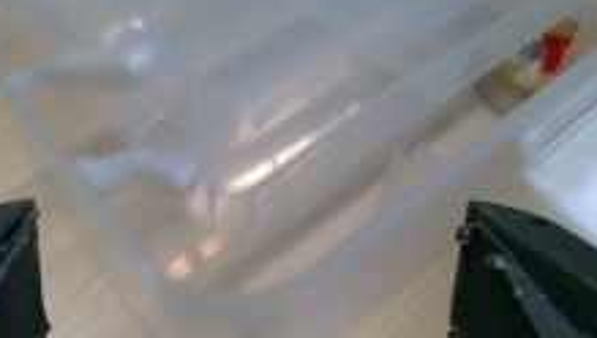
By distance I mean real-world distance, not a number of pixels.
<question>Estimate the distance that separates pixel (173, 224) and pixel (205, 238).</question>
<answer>0.019 m</answer>
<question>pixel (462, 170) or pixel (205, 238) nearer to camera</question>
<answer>pixel (462, 170)</answer>
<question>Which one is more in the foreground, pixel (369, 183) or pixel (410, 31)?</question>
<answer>pixel (369, 183)</answer>
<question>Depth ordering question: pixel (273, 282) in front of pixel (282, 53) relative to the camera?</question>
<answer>yes</answer>
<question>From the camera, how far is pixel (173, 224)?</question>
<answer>0.299 m</answer>
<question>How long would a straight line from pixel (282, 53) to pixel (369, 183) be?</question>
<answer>0.102 m</answer>
